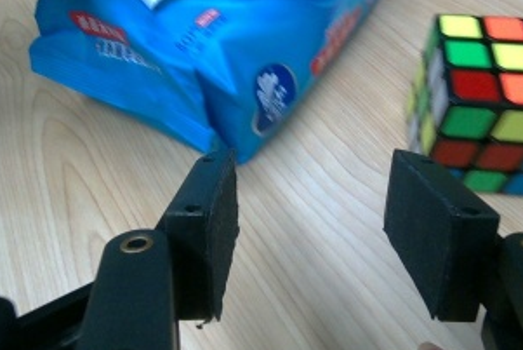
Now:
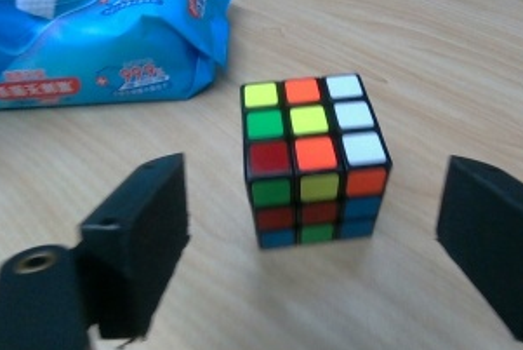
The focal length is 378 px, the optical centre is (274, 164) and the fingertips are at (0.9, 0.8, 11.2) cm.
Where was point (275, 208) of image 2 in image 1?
[461, 140]
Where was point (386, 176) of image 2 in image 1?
out of view
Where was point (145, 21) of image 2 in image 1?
out of view
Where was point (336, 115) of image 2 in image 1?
out of view
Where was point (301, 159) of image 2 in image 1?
[509, 93]
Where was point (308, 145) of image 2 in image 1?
[518, 81]
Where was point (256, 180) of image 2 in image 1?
[457, 105]
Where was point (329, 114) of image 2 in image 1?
out of view
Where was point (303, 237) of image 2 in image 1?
[468, 183]
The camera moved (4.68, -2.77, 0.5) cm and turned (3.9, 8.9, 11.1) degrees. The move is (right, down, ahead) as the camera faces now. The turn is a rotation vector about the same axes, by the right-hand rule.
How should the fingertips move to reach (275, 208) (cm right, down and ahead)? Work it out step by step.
Match in image 1: (461, 140)
Lens distortion: small
Corrected for the turn = (461, 140) rotated by (-3.9, -8.9, -11.1) degrees = (387, 139)
Parallax in x = 387 - 275 = 112 px
Pixels from centre = 387 - 274 = 113 px
Depth = (focal length · move right - pixels from centre · move ahead) / parallax = (378 · 4.68 - 113 · 0.5) / 112 = (1769.04 - 56.5) / 112 = 1712.54 / 112 = 15.3 cm
Right of the camera = (x - centre x) · depth / focal length = (275 - 274) · 15.3 / 378 = 0.0 cm
Down from the camera = (y - centre y) · depth / focal length = (208 - 164) · 15.3 / 378 = 1.8 cm
Offset = (right, down, depth) - fingertips = (0.0, 1.8, 15.3) - (0.9, 0.8, 11.2) = (-0.9, 1.0, 4.1) cm
If I closed now, would that point be between the fingertips? no
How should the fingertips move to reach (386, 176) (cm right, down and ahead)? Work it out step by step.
Match in image 1: out of view, so can't triangulate
Depth by eye ≈ 14.4 cm
Right of the camera = (x - centre x) · depth / focal length = (386 - 274) · 14.4 / 378 = 4.3 cm
Down from the camera = (y - centre y) · depth / focal length = (176 - 164) · 14.4 / 378 = 0.5 cm
Offset = (right, down, depth) - fingertips = (4.3, 0.5, 14.4) - (0.9, 0.8, 11.2) = (3.4, -0.3, 3.2) cm
If I closed now, would that point be between the fingertips? no
